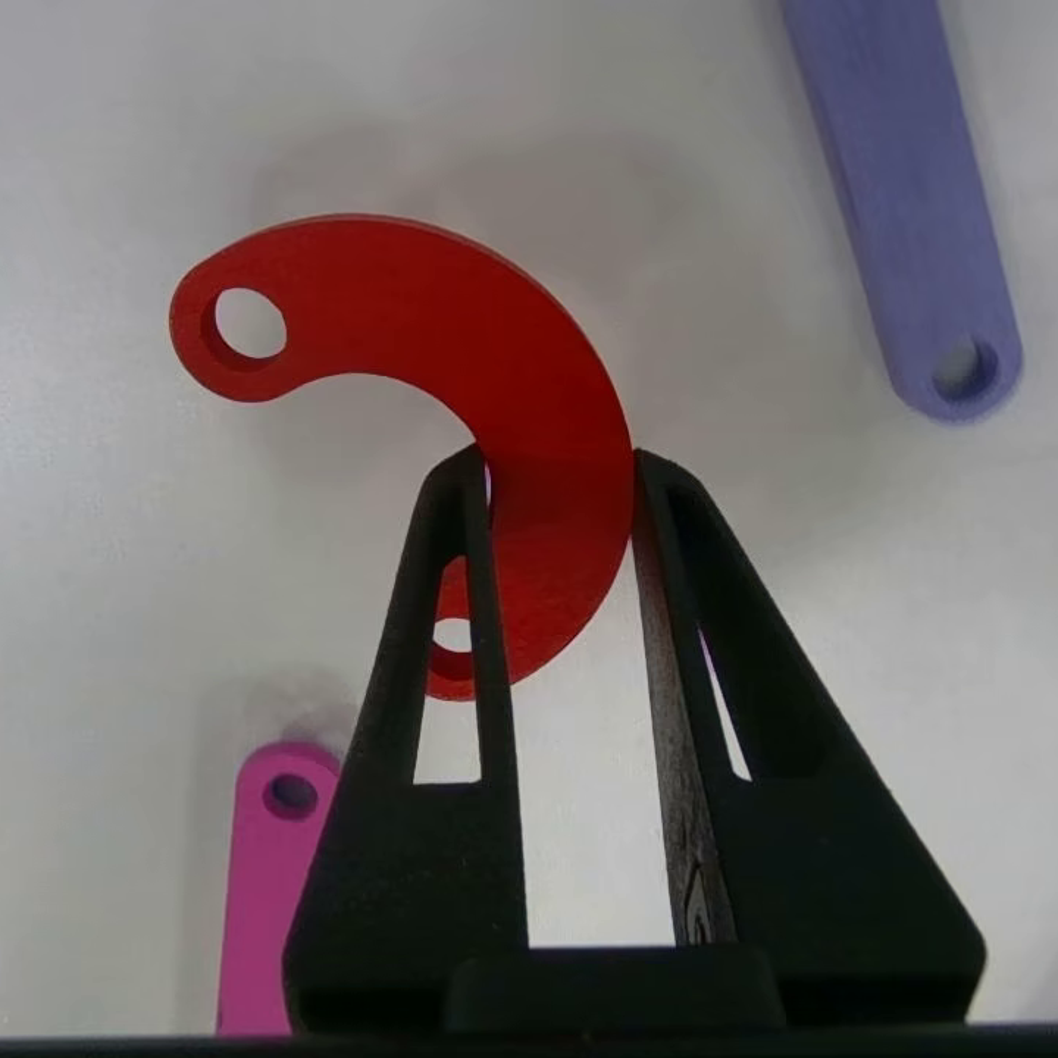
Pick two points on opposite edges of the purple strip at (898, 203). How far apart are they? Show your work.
True size: about 2.0 cm
Edges: (844, 220), (982, 179)
Apparent size = sqrt((982 - 844)^2 + (220 - 179)^2) = 144 px
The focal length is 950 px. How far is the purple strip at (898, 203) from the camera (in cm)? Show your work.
Distance = focal length * true size / apparent size = 950 * 2.0 / 144 = 13.2 cm
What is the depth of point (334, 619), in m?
0.17
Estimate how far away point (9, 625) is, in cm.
16.8
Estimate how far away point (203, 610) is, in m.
0.17
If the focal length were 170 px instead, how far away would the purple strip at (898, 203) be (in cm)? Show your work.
Distance = focal length * true size / apparent size = 170 * 2.0 / 144 = 2.4 cm
